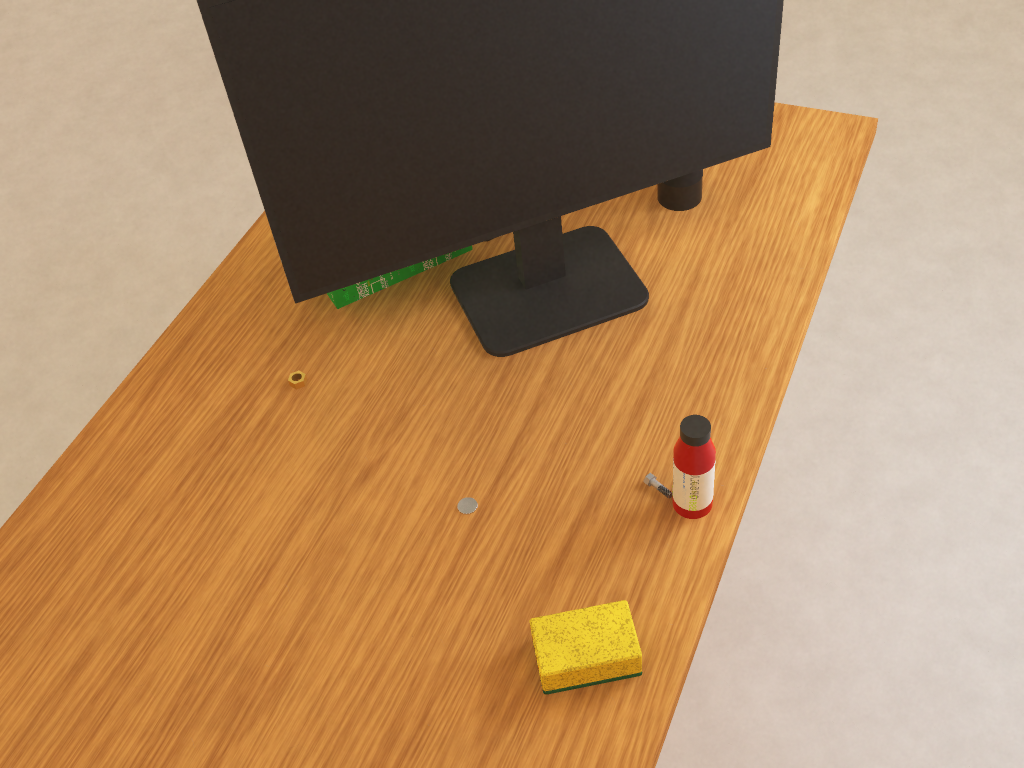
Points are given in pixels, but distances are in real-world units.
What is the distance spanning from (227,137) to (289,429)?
70.39 inches

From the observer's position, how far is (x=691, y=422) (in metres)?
1.130

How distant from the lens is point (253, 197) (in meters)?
2.752

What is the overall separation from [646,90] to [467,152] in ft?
0.712

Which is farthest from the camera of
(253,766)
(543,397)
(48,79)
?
(48,79)

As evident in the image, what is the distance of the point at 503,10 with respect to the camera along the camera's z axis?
1.155m

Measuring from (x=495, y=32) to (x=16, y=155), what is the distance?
2207mm

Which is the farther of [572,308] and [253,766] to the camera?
[572,308]

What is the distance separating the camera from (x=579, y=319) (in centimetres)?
140.6

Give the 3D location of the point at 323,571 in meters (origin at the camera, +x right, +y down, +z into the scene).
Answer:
(-0.198, 0.197, 1.207)

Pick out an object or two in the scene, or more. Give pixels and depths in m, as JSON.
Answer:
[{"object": "coin", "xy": [467, 505], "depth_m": 1.244}, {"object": "monitor", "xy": [486, 136], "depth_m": 1.253}]

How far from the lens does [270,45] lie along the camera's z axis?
1.088 meters

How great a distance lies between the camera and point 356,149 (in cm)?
120.3

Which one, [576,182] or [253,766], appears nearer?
[253,766]

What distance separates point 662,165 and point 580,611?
0.567 meters

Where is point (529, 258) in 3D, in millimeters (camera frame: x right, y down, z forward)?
(22, -155, 1416)

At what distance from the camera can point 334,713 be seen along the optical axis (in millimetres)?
1097

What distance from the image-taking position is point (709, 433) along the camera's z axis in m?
1.123
